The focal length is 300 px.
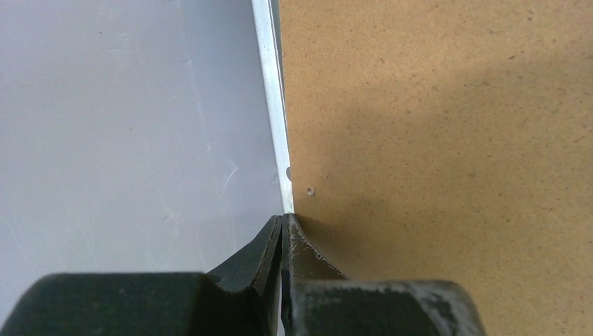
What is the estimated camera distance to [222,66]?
163 millimetres

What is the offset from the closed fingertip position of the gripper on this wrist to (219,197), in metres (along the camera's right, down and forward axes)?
(-0.040, -0.009, 0.029)

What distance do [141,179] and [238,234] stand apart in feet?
0.245

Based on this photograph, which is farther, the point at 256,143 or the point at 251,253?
the point at 256,143

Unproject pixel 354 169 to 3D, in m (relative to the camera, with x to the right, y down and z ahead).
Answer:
(0.018, -0.001, 0.102)

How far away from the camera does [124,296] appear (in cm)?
3.1

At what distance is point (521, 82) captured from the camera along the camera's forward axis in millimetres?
70

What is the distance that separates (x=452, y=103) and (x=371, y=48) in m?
0.028

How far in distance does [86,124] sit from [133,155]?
0.023 m

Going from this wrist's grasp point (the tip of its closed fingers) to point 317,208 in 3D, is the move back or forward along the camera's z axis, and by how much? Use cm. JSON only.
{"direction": "back", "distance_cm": 3.1}

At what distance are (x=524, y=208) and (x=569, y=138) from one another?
0.020 m

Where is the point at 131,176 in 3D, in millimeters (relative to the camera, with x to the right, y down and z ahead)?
(-76, 2, 133)

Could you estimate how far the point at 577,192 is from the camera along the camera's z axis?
7.3 centimetres

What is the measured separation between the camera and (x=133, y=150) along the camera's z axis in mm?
133

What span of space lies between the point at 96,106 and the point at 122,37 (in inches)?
1.18

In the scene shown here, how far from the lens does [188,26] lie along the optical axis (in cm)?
14.4

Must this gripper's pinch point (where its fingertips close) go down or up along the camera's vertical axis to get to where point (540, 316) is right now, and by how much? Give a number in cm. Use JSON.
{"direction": "down", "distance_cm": 1.9}

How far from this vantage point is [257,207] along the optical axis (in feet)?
0.664

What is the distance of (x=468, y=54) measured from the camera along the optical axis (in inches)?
2.90

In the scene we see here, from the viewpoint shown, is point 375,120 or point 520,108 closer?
point 520,108

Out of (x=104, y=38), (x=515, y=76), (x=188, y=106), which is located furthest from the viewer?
(x=188, y=106)

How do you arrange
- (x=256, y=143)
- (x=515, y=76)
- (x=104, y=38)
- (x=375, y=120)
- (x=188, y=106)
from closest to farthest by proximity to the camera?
(x=515, y=76) → (x=375, y=120) → (x=104, y=38) → (x=188, y=106) → (x=256, y=143)

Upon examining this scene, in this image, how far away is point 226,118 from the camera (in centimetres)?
17.1

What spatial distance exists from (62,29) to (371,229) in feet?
0.430

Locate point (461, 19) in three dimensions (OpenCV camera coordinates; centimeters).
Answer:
(3.9, -3.7, 7.2)

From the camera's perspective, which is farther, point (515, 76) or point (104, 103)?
point (104, 103)

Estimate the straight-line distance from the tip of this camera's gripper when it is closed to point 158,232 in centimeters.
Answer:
6.3
